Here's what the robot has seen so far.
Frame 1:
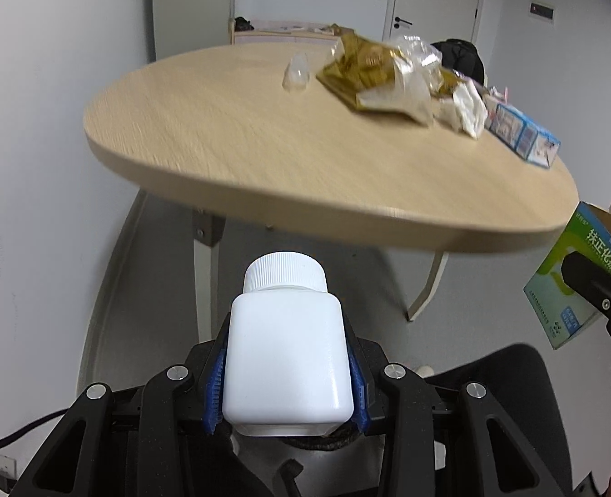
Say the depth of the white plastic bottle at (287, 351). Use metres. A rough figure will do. 0.08 meters.
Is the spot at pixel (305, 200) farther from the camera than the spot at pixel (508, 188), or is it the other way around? The spot at pixel (508, 188).
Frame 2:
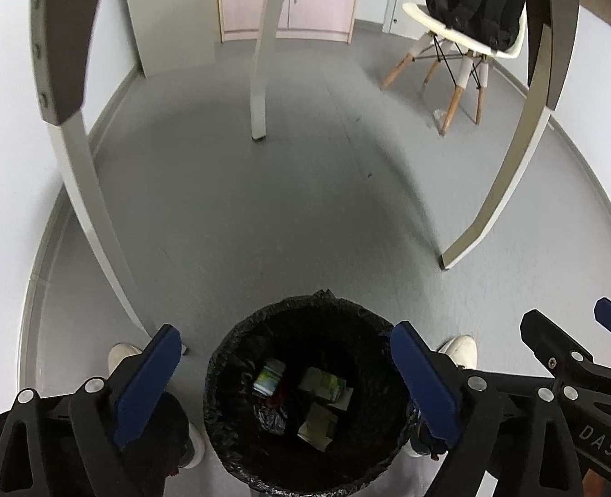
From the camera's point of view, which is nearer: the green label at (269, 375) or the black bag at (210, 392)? The black bag.
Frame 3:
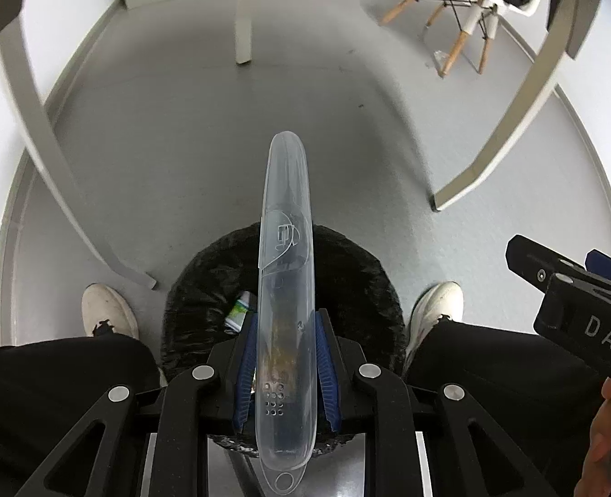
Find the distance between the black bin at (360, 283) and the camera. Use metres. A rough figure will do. 0.31 meters.
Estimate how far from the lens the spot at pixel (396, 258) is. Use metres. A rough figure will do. 0.58 meters.
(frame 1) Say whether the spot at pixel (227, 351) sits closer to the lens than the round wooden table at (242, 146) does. Yes.
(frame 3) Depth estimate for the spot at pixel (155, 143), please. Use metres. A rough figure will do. 0.56 meters.
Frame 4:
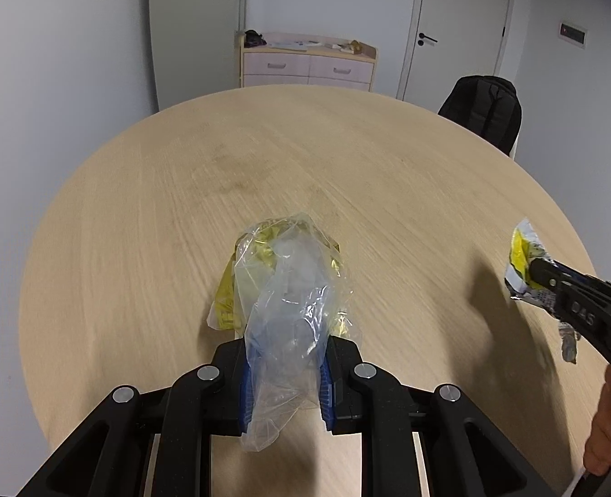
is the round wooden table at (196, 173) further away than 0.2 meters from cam Yes.
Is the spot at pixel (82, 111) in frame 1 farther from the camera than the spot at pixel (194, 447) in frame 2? Yes.
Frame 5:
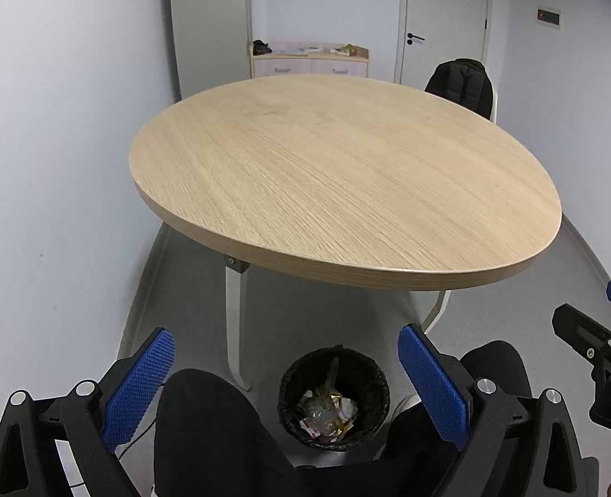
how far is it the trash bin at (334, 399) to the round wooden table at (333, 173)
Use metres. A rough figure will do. 0.65 meters.
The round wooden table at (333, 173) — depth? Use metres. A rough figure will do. 0.29 meters.
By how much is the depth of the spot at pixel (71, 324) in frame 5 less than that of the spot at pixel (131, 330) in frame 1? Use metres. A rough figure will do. 0.25 meters.
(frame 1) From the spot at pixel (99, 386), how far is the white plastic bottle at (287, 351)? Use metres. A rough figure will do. 0.06 meters.
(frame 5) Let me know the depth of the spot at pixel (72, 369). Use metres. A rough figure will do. 0.49 meters.
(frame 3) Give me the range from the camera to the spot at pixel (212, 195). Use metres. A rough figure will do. 0.55 meters.
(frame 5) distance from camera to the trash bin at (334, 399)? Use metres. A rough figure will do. 0.71 meters.
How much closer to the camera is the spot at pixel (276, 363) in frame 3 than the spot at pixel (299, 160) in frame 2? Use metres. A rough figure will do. 0.68 meters.
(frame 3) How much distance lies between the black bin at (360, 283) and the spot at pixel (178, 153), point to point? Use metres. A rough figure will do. 0.50 meters.
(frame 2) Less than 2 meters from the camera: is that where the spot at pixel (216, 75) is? Yes.
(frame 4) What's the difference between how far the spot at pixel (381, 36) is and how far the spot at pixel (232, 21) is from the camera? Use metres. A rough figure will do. 0.75 meters.
